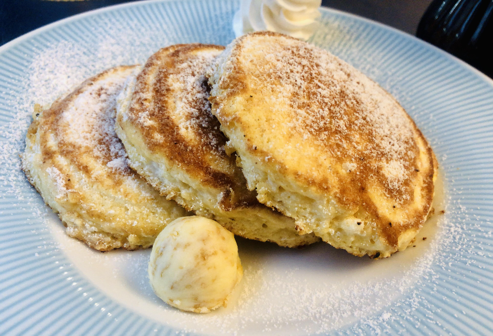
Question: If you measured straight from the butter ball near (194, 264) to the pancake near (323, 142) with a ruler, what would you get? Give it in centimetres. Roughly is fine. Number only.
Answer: 7

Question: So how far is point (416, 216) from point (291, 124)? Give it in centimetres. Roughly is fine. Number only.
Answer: 7

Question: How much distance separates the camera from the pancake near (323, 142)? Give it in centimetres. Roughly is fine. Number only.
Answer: 19

